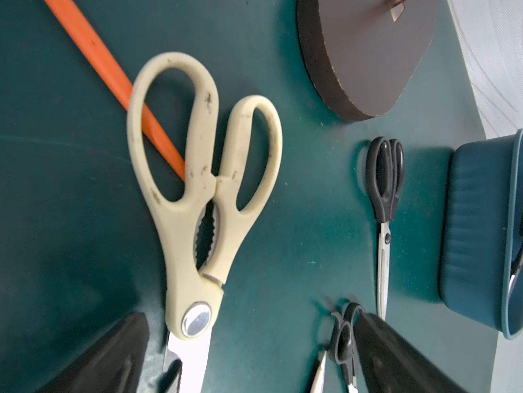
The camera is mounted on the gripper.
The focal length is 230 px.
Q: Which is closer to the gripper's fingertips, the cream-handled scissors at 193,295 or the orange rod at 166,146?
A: The cream-handled scissors
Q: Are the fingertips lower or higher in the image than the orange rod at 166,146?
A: Lower
